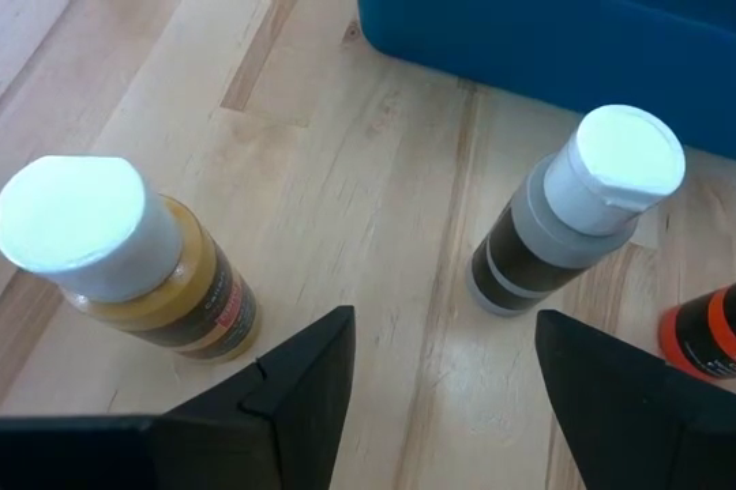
If the wrist camera rolled 180 degrees about its lens axis, on which side of the grey-capped dark bottle at column 567, row 204 would the yellow bottle at column 131, row 266 appear, right or left?
right
If you stood in front of the camera looking at it, would the grey-capped dark bottle at column 567, row 204 be on your right?
no
